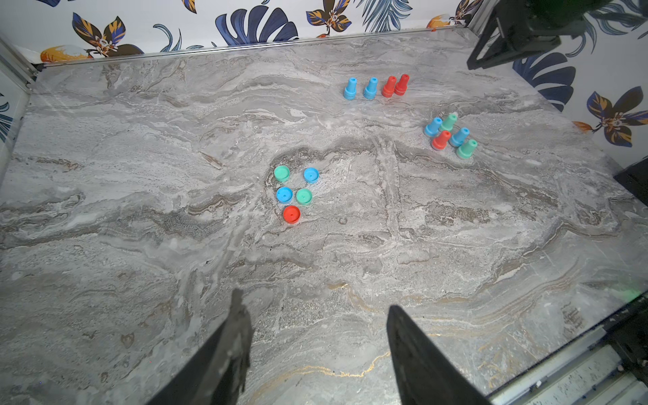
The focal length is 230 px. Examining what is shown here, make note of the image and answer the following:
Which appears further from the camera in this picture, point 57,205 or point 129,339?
point 57,205

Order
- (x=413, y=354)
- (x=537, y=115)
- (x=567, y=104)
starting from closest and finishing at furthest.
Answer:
(x=413, y=354) → (x=537, y=115) → (x=567, y=104)

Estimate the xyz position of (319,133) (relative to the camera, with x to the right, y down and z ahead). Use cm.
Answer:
(0.1, -10.5, 44.5)

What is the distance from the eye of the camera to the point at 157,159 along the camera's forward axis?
38.1 cm

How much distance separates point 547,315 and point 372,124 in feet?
1.294

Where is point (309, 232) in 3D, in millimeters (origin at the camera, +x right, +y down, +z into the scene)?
(-15, 59, 346)

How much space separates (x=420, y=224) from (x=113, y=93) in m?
0.612

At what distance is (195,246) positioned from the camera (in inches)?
12.55

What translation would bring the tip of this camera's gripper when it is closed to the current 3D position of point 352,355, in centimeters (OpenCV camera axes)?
(4.0, 13.8, 18.2)

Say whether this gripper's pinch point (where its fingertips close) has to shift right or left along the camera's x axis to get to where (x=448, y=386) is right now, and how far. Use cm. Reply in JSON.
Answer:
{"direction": "right", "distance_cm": 3.4}

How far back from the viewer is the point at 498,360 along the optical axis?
0.291m

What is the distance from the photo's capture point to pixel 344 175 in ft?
1.324

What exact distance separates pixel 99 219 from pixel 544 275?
2.189 feet

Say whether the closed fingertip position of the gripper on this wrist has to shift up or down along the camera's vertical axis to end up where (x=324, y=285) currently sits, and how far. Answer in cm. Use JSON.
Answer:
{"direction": "down", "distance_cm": 7.1}

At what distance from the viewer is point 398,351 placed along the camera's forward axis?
0.086 meters

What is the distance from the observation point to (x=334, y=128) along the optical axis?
0.455 m

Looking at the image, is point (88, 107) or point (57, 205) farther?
point (88, 107)

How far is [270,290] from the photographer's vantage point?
30.2 centimetres

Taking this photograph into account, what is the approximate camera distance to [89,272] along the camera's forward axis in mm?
290

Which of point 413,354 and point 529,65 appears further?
point 529,65

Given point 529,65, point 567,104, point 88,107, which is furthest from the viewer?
point 529,65

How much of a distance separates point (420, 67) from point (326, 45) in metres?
0.250

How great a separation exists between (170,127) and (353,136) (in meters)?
0.342

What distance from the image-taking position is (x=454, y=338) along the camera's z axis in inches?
11.71

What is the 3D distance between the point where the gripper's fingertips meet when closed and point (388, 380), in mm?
251

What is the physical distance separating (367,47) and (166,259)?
63.2 centimetres

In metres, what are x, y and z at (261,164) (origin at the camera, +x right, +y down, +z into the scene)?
(-0.101, -0.043, 0.396)
